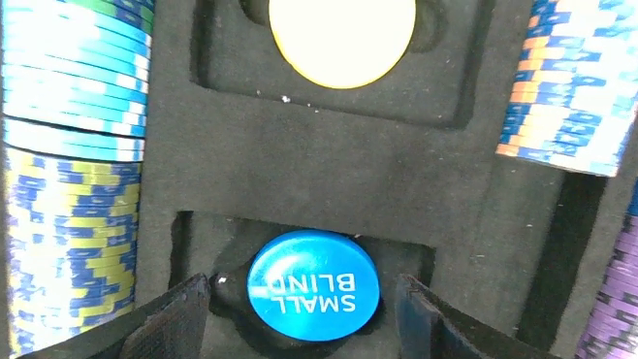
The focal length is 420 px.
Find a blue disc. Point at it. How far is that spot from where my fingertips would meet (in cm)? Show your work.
Where the fingertips would meet: at (303, 285), depth ≈ 14.9 cm
Blue disc: at (313, 286), depth ≈ 15.4 cm
Ahead = object depth - fingertip depth = 15.4 - 14.9 = 0.5 cm
Right of the fingertips ≈ 0.4 cm
Down from the fingertips ≈ 0.1 cm
Distance = sqrt(ahead^2 + right^2 + down^2) = sqrt(0.5^2 + 0.4^2 + 0.1^2) = 0.6 cm
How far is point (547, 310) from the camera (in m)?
0.164
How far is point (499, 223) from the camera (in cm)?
16.8
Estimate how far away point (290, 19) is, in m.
0.139
